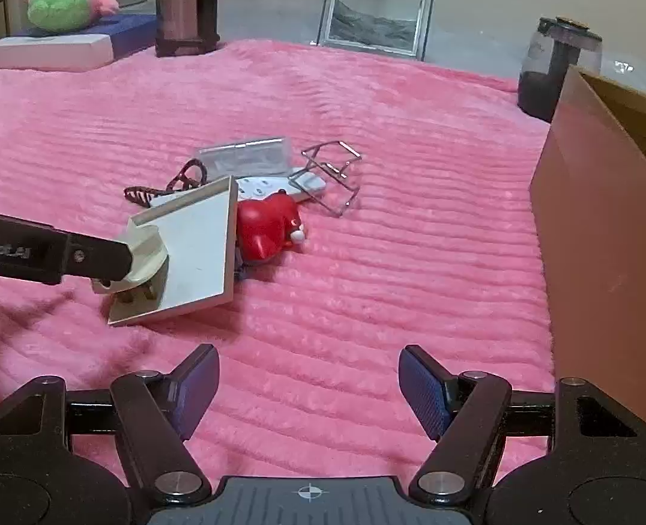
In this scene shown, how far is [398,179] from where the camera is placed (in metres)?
0.407

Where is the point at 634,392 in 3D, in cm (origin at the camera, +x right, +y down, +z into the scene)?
(12.5, 5.3, 14.3)

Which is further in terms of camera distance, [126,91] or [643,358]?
[126,91]

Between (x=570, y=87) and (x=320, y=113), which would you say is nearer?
(x=570, y=87)

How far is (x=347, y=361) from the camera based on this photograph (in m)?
0.246

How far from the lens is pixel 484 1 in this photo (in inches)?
45.65

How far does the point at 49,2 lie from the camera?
2.205 ft

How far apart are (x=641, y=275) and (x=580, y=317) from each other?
6.5cm

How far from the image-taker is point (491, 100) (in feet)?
2.056

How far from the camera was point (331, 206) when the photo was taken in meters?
0.373

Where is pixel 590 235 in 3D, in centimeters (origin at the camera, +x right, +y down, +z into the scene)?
(15.4, -1.4, 22.7)

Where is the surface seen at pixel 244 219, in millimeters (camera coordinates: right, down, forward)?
(-52, -29, 298)

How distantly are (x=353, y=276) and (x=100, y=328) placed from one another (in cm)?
16.8

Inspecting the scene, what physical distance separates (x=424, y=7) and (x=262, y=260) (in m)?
0.723

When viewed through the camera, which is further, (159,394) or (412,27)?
(412,27)

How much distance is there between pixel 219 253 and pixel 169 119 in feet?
1.067

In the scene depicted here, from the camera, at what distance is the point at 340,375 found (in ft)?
0.783

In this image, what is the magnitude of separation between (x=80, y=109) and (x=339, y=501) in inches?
25.06

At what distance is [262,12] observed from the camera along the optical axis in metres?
1.227

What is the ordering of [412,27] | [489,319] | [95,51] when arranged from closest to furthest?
1. [489,319]
2. [95,51]
3. [412,27]

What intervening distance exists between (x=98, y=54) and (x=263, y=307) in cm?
68.2

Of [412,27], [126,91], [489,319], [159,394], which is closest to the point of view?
[159,394]

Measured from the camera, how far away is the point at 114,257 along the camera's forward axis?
207mm
